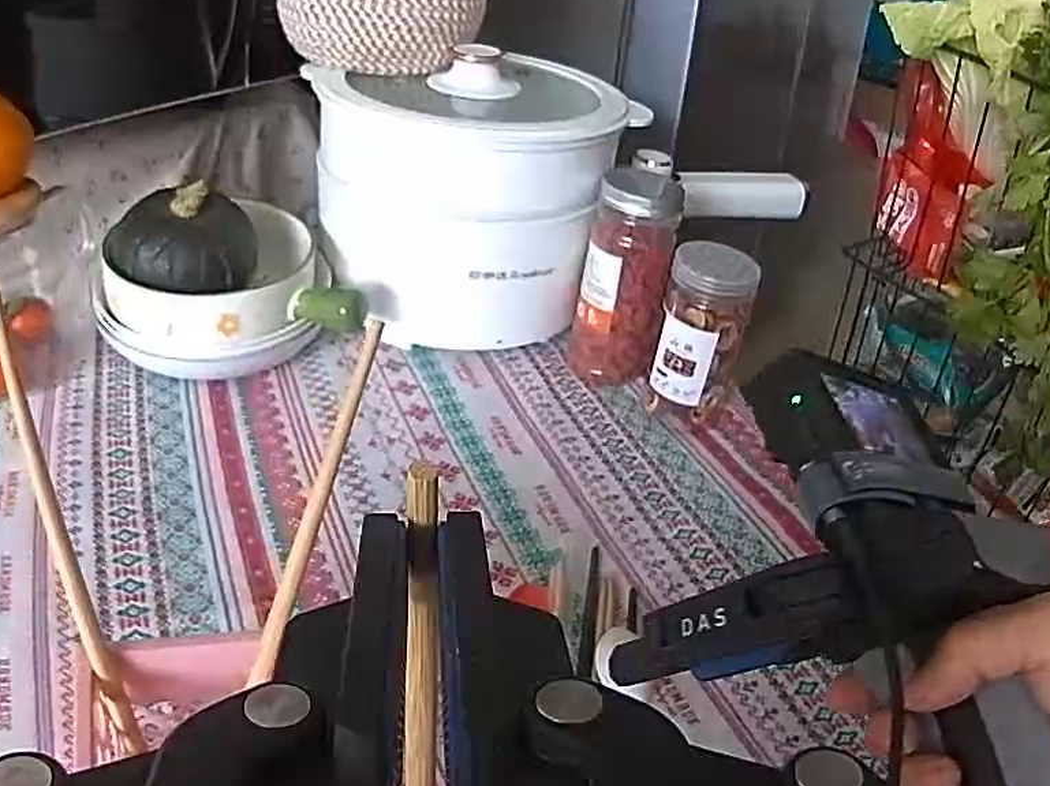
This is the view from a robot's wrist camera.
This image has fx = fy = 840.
Q1. What is the true length of the green squash located at column 187, row 238, not its size in pixels? No need to be exact.
A1. 11cm

Q2. What depth does the camera see the wooden chopstick located at column 111, row 676 at? No need to be exact.
A2. 25cm

Q3. distance from the green squash located at column 187, row 238 to the wooden chopstick located at column 111, row 676? No need to be exact.
A3. 34cm

Q4. Depth to the green squash located at column 187, row 238, please. No need to be exact.
A4. 54cm

